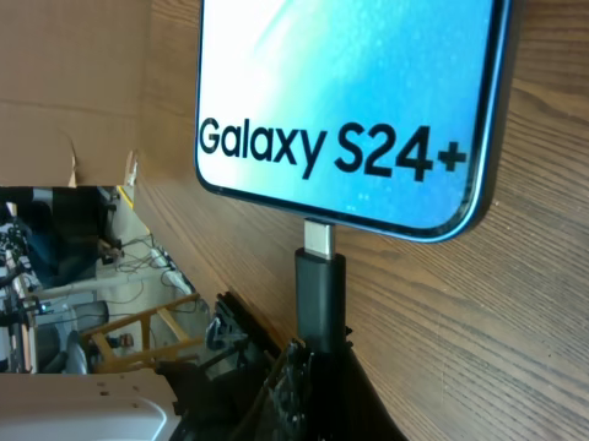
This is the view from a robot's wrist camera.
[request] Out of the spot at pixel <47, 18> and the spot at pixel <19, 306>, which one is the farther away? Answer in a sentence.
[reply] I'd go with the spot at pixel <19, 306>.
[request] dist the spot at pixel <47, 18> to the spot at pixel <249, 125>? Tell me briefly.
[reply] Just about 74.1 cm.
[request] What's nearer the camera in this picture, the spot at pixel <93, 266> or the spot at pixel <561, 249>? Answer in a sentence.
[reply] The spot at pixel <561, 249> is the nearer one.
[request] How much distance separates the camera from the spot at pixel <435, 30>? Tell me briefly.
[reply] Around 6.0 cm.
[request] What is the depth value of the spot at pixel <249, 125>? Answer in a sentence.
[reply] The camera is 8.9 cm from the spot at pixel <249, 125>.
